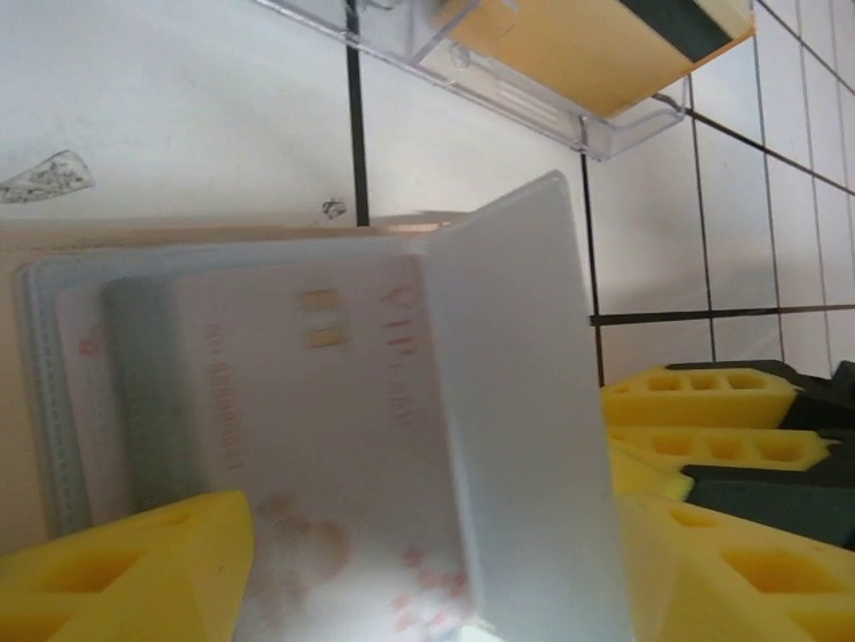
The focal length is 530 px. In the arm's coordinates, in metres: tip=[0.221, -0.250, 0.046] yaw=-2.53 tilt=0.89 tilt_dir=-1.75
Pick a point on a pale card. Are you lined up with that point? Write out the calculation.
Pale card: pixel (307, 440)
Where the gripper would land if lowered straight down: (349, 493)
Error right in the image ≈ -0.010 m
Error up in the image ≈ 0.012 m
Image right, in the arm's axes = (cos(yaw), sin(yaw)) = (cos(-2.53), sin(-2.53)) = (-0.819, -0.574)
Image up, in the arm's axes = (-sin(yaw), cos(yaw)) = (0.574, -0.819)
Move = error right × image right + error up × image up = -0.010 × (-0.819, -0.574) + 0.012 × (0.574, -0.819) = (0.015, -0.004) m
Target = tip + move = (0.221, -0.250) + (0.015, -0.004) = (0.236, -0.254) m
Length of the move = √(0.015² + (-0.004)²) = 0.016 m
Lined up (within 0.02 m)? 0.016 < 0.02, so yes
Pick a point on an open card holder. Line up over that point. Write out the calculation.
Open card holder: pixel (40, 403)
Where the gripper would land if lowered straight down: (349, 493)
Error right in the image ≈ -0.056 m
Error up in the image ≈ 0.020 m
Image right, in the arm's axes = (cos(yaw), sin(yaw)) = (cos(-2.53), sin(-2.53)) = (-0.819, -0.574)
Image up, in the arm's axes = (-sin(yaw), cos(yaw)) = (0.574, -0.819)
Move = error right × image right + error up × image up = -0.056 × (-0.819, -0.574) + 0.020 × (0.574, -0.819) = (0.057, 0.016) m
Target = tip + move = (0.221, -0.250) + (0.057, 0.016) = (0.278, -0.234) m
Length of the move = √(0.057² + 0.016²) = 0.059 m
Lined up to begin with (within 0.02 m)? 0.059 ≥ 0.02, so no
